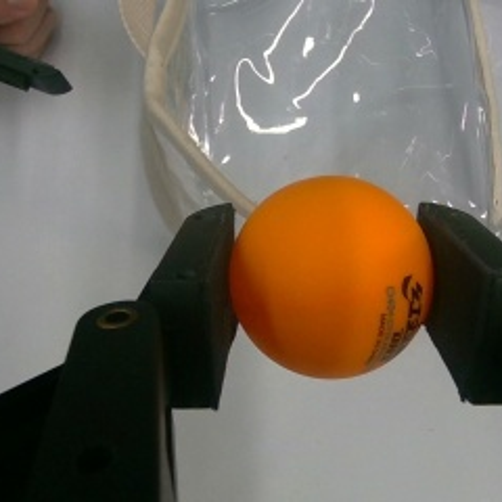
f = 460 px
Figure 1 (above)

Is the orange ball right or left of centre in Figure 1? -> right
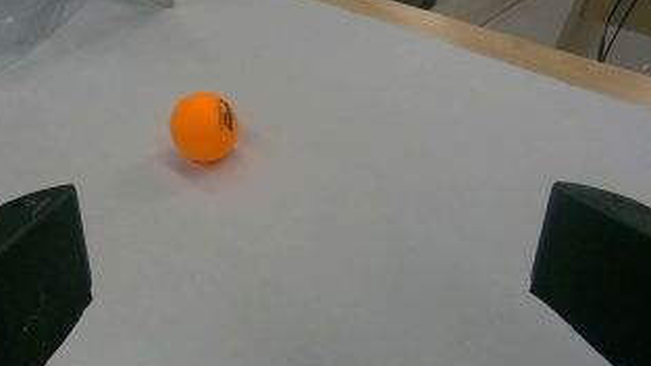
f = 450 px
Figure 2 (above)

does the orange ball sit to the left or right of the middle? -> left
